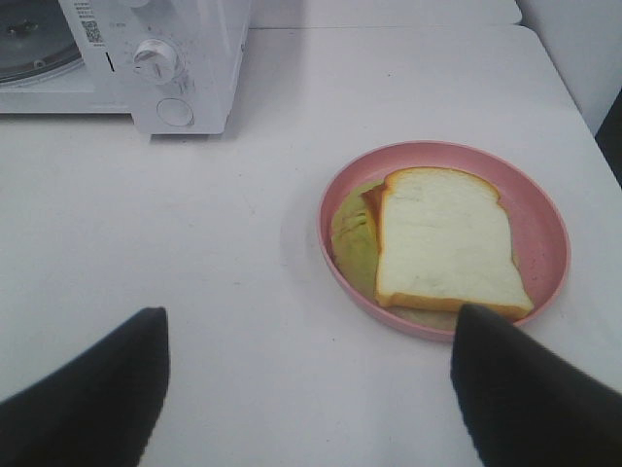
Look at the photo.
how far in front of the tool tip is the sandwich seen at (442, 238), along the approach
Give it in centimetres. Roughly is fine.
Approx. 24 cm
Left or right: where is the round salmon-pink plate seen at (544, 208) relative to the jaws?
Right
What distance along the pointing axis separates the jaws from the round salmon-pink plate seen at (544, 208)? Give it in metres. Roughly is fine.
Approx. 0.30 m
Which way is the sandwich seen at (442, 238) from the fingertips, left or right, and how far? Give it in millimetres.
108 mm to the right
